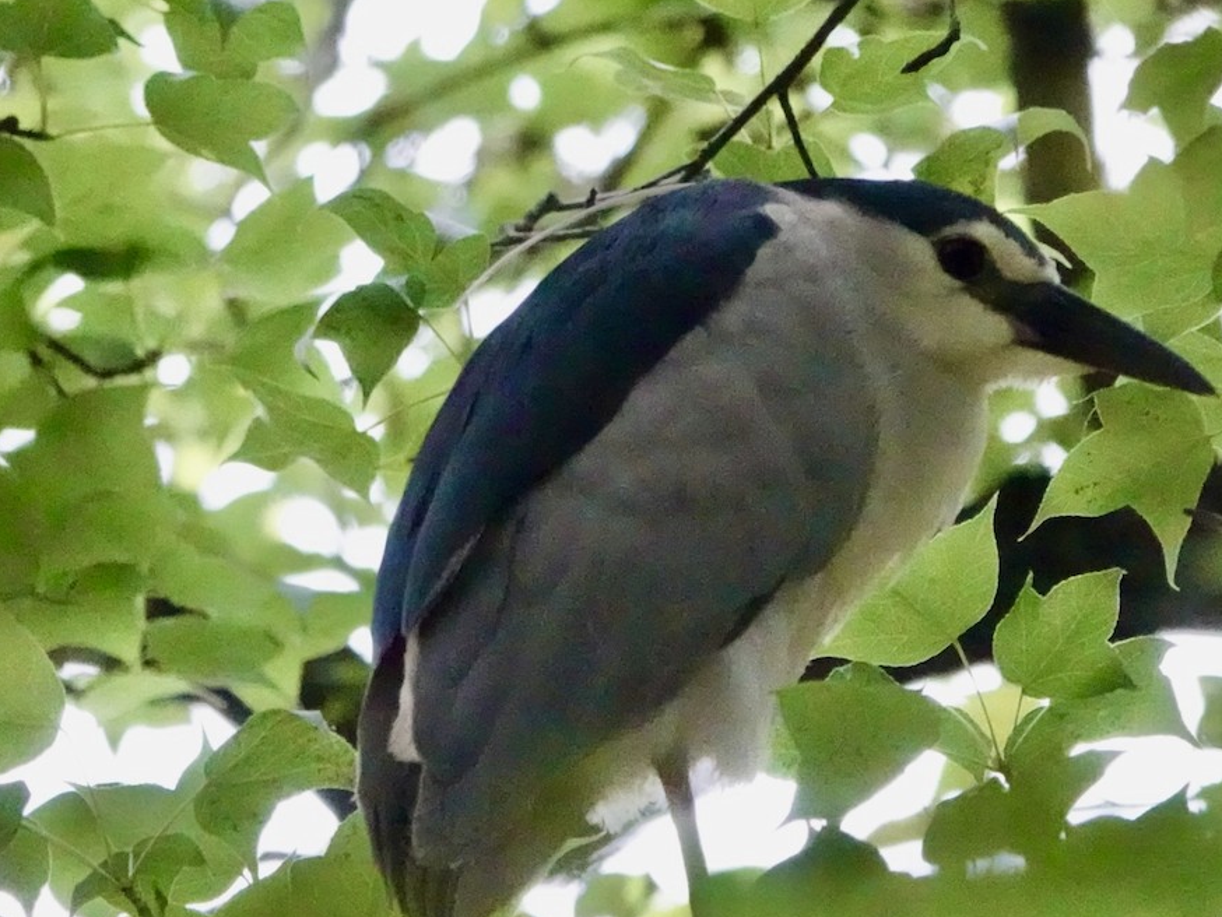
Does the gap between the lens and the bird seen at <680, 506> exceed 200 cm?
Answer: no
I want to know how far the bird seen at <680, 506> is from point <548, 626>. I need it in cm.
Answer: 5.8 cm
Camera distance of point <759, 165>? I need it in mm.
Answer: 902 mm
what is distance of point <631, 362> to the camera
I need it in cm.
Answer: 88.9 cm
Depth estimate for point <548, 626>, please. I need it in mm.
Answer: 837 mm
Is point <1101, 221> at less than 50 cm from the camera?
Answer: no
